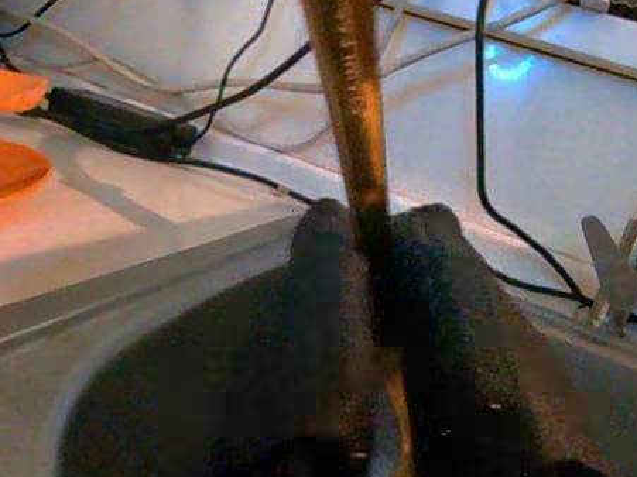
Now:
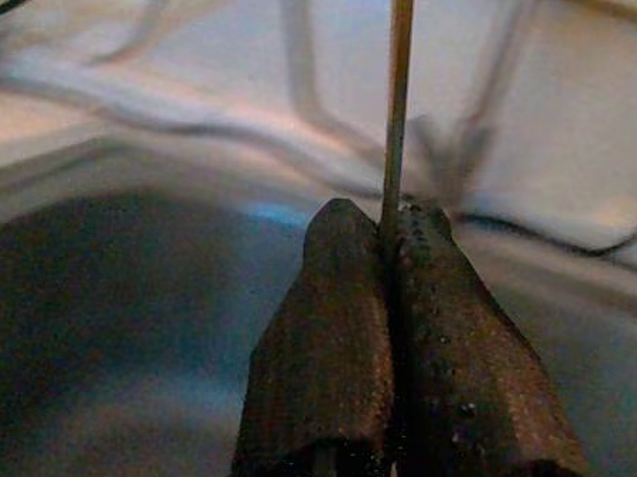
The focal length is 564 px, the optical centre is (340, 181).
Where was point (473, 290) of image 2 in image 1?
on the gripper
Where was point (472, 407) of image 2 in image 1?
on the gripper
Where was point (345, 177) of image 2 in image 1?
[507, 270]
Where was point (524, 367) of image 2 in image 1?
on the gripper
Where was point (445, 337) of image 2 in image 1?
on the gripper
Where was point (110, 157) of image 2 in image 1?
hidden
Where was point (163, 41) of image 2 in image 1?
hidden
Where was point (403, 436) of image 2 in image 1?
on the gripper
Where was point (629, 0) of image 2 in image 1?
out of view
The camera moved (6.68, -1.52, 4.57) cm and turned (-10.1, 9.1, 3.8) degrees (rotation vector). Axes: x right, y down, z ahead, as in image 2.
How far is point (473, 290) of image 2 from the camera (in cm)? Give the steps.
In image 1: it moves with the camera, so can't triangulate
Depth by eye ~ 7.0 cm
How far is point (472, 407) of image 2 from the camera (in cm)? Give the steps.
In image 1: it moves with the camera, so can't triangulate
Depth by eye ~ 5.7 cm
